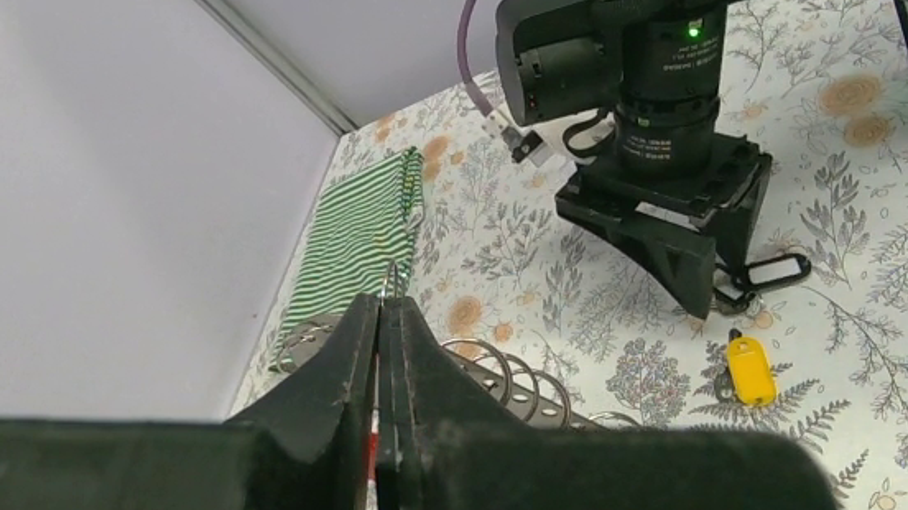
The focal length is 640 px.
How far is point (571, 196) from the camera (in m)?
0.42
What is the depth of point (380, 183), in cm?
82.2
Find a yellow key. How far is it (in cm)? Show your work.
Location: (747, 361)
Endpoints: (740, 336), (760, 406)
Size in the image = √((760 − 740)² + (406 − 336)²) = 73 px
Actual size ≈ 4.6 cm
Distance = focal length × actual size / size in the image = 640 × 4.6 / 73 = 40.3 cm
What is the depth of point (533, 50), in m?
0.33
